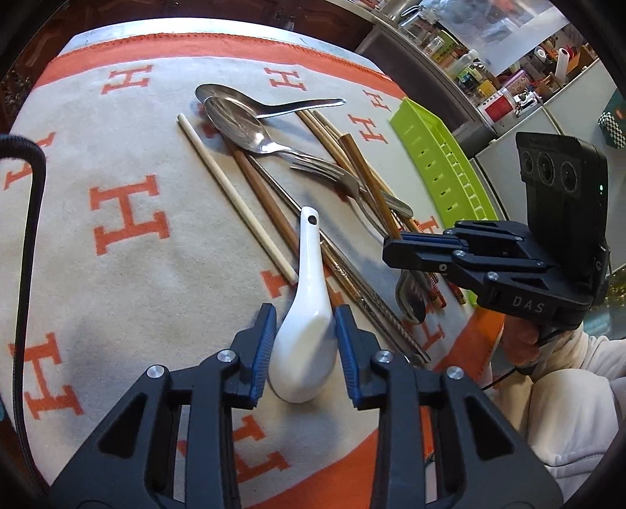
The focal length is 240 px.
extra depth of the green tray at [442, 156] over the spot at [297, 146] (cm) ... 5.5
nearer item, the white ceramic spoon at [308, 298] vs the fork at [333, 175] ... white ceramic spoon
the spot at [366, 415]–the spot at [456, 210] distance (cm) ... 23.9
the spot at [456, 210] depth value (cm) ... 24.5
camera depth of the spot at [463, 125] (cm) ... 58.8
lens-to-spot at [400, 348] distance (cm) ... 16.0
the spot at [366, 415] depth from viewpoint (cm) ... 12.8
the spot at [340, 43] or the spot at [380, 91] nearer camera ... spot at [380, 91]
